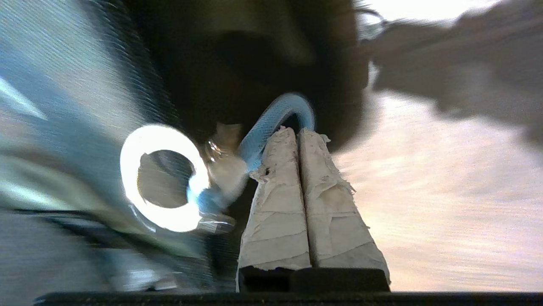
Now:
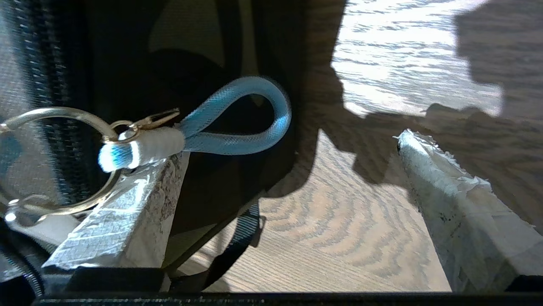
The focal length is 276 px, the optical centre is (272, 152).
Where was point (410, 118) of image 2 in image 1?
[476, 12]
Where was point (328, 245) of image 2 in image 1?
[418, 179]
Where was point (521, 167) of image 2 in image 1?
out of view
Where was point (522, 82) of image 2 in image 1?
out of view
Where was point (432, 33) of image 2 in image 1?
out of view
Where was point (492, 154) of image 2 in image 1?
out of view
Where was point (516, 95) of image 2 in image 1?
out of view
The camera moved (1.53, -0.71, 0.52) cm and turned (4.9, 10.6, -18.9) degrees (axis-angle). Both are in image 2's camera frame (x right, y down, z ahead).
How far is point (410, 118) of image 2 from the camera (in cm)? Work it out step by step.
Same point in image 1: (476, 12)
Lens distortion: small
With the camera's turn undone = (476, 12) rotated by (-4.9, -10.6, 18.9) degrees = (427, 109)
Disparity in x = 427 - 410 = 17 px
Pixels from centre = 427 - 272 = 155 px
Depth = (focal length * move right - pixels from centre * move ahead) / disparity = (276 * 1.53 - 155 * 0.52) / 17 = (422.28 - 80.6) / 17 = 341.68 / 17 = 20.1 cm
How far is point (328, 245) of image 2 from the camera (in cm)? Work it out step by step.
Same point in image 1: (418, 179)
Lens distortion: small
With the camera's turn undone = (418, 179) rotated by (-4.9, -10.6, 18.9) degrees = (342, 236)
Disparity in x = 342 - 328 = 14 px
Pixels from centre = 342 - 272 = 70 px
Depth = (focal length * move right - pixels from centre * move ahead) / disparity = (276 * 1.53 - 70 * 0.52) / 14 = (422.28 - 36.4) / 14 = 385.88 / 14 = 27.6 cm
